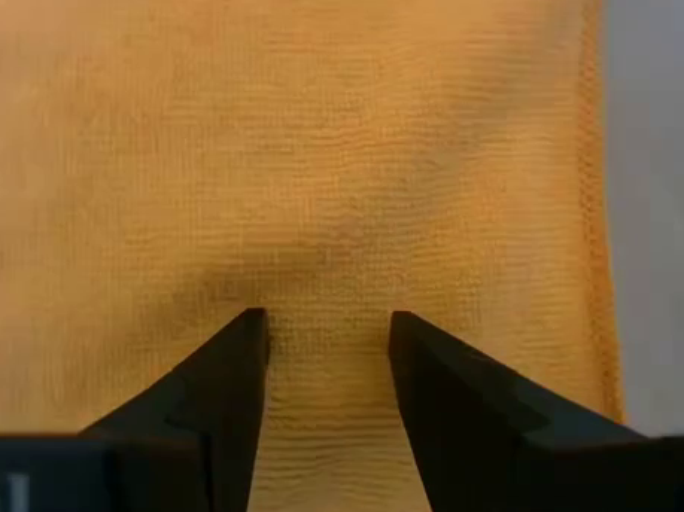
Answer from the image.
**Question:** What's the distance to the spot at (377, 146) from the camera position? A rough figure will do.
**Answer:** ~11 centimeters

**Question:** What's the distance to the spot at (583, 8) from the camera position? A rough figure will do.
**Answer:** ~13 centimeters

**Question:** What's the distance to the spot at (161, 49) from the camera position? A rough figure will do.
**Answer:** ~11 centimeters

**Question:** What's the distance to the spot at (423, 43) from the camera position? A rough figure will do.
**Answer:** ~12 centimeters

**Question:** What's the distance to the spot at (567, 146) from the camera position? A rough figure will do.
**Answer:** ~12 centimeters

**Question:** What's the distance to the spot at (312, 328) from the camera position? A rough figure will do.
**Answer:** ~11 centimeters

